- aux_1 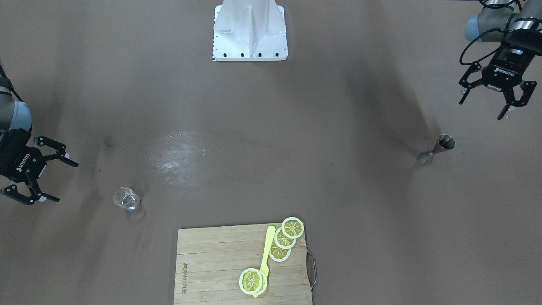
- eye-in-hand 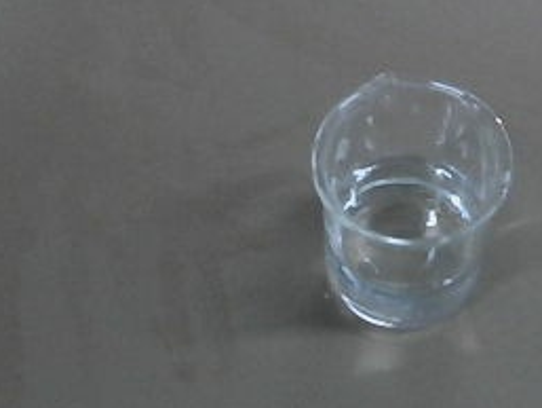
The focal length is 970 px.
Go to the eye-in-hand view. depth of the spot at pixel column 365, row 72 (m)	0.33
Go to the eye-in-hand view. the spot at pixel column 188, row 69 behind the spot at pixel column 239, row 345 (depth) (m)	0.05
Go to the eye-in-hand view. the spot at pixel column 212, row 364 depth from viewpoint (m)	0.28
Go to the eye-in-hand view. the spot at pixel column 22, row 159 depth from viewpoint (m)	0.32
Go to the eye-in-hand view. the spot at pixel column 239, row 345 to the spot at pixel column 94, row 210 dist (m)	0.06
